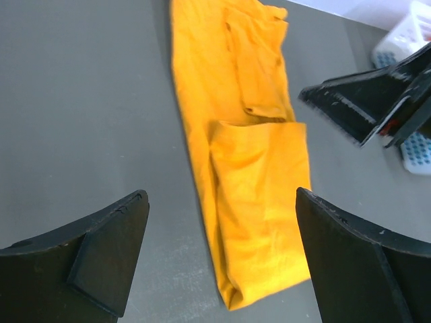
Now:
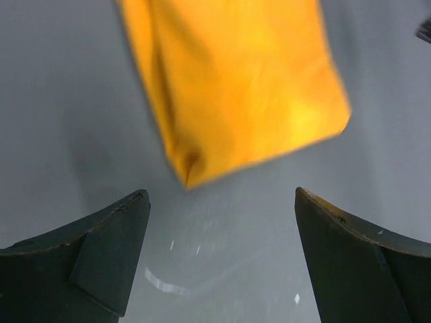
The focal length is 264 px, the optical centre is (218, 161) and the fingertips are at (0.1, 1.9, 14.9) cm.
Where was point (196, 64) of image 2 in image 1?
[240, 236]
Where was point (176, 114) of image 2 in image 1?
[227, 266]
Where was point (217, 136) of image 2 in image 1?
[251, 278]
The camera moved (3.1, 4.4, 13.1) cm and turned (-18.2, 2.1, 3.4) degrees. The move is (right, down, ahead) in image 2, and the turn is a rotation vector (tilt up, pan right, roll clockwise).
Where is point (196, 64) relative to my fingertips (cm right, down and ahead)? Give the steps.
In image 1: (240, 236)
Lens distortion: small
With the camera's turn undone = (240, 236) rotated by (18.2, -2.1, -3.4) degrees = (231, 149)
Shift in y = 149 − 64 = 85 px
Pixels from centre = 149 − 161 = -12 px
Depth = (focal length × move down − pixels from centre × move ahead) / shift = (264 × 4.4 − (-12) × 13.1) / 85 = (1161.6 − (-157.2)) / 85 = 1318.8 / 85 = 15.5 cm
Right of the camera = (x − centre x) × depth / focal length = (196 − 218) × 15.5 / 264 = -1.3 cm
Down from the camera = (y − centre y) × depth / focal length = (64 − 161) × 15.5 / 264 = -5.7 cm
Offset = (right, down, depth) − fingertips = (-1.3, -5.7, 15.5) − (0.1, 1.9, 14.9) = (-1.4, -7.6, 0.6) cm
Between the fingers? no
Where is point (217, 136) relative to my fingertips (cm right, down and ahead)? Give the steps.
In image 1: (251, 278)
Lens distortion: small
With the camera's turn undone = (251, 278) rotated by (18.2, -2.1, -3.4) degrees = (243, 185)
Shift in y = 185 − 136 = 49 px
Pixels from centre = 185 − 161 = 24 px
Depth = (focal length × move down − pixels from centre × move ahead) / shift = (264 × 4.4 − 24 × 13.1) / 49 = (1161.6 − 314.4) / 49 = 847.2 / 49 = 17.3 cm
Right of the camera = (x − centre x) × depth / focal length = (217 − 218) × 17.3 / 264 = -0.1 cm
Down from the camera = (y − centre y) × depth / focal length = (136 − 161) × 17.3 / 264 = -1.6 cm
Offset = (right, down, depth) − fingertips = (-0.1, -1.6, 17.3) − (0.1, 1.9, 14.9) = (-0.2, -3.5, 2.4) cm
Between the fingers? no
